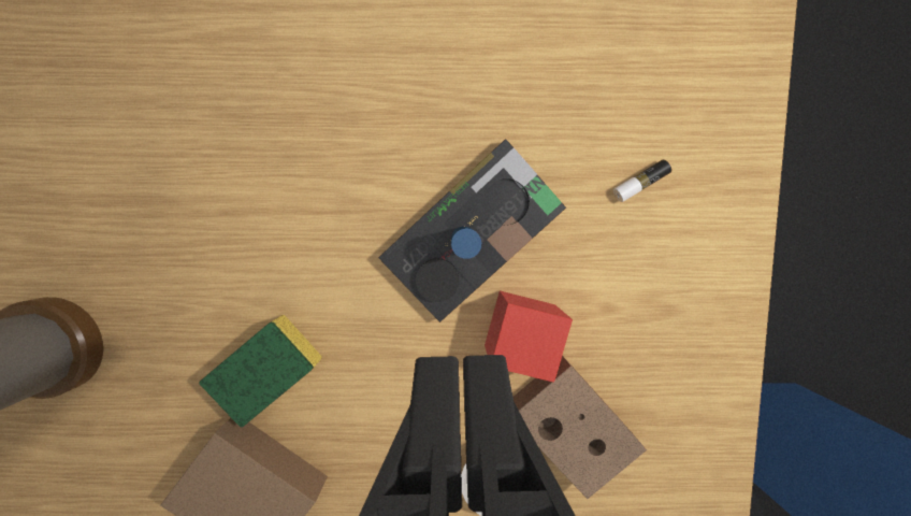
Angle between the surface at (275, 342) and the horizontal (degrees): 0
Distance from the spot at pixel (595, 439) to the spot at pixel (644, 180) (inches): 10
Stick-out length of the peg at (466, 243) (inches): 2
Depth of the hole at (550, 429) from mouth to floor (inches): 1
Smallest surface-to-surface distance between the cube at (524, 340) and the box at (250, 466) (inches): 8
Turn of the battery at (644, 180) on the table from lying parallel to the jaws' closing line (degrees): 30
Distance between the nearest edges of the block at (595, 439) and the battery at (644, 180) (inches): 6
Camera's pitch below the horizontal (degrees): 84
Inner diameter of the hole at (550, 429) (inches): 1
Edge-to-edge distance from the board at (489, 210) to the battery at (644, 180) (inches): 2
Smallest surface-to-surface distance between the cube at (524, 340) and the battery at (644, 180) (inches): 4
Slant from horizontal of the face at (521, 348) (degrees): 0
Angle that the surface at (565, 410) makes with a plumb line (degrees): 90
